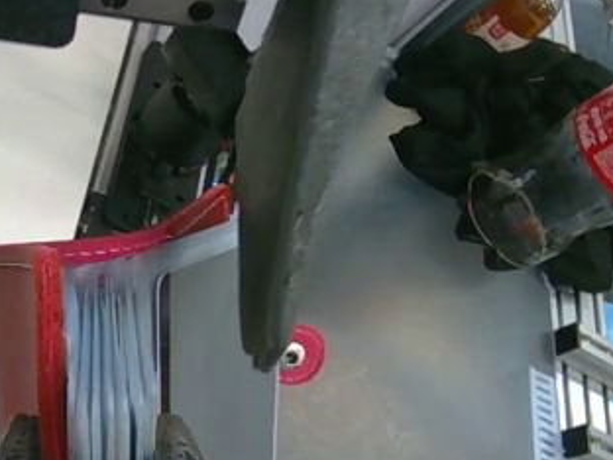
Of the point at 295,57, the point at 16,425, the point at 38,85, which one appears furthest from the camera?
the point at 38,85

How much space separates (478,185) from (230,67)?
0.38 metres

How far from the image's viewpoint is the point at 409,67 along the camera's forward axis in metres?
0.93

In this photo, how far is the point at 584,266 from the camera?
952 mm

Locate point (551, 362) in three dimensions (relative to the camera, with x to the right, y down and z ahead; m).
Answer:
(0.233, 0.132, 0.891)

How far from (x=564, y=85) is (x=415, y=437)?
0.42 metres

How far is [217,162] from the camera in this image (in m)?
0.68

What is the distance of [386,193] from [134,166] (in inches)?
11.28

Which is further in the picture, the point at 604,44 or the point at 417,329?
the point at 604,44

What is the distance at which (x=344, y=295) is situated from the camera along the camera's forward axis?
74.7 centimetres

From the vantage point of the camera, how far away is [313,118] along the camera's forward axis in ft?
0.49

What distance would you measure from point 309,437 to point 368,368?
0.10 metres

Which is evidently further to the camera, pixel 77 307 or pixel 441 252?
pixel 441 252

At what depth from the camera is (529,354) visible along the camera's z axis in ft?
2.87

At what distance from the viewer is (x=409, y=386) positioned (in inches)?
29.30

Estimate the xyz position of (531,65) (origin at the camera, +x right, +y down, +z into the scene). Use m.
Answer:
(0.222, -0.165, 0.967)

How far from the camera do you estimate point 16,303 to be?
130 millimetres

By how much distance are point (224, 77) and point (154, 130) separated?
94 mm

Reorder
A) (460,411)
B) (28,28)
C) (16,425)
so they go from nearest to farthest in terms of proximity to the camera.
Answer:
(16,425) → (28,28) → (460,411)

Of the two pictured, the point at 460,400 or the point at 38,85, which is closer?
the point at 38,85

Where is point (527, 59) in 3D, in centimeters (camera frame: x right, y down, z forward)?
(21.9, -17.2, 97.1)

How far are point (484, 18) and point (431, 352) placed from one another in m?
0.38

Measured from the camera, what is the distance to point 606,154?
2.547ft
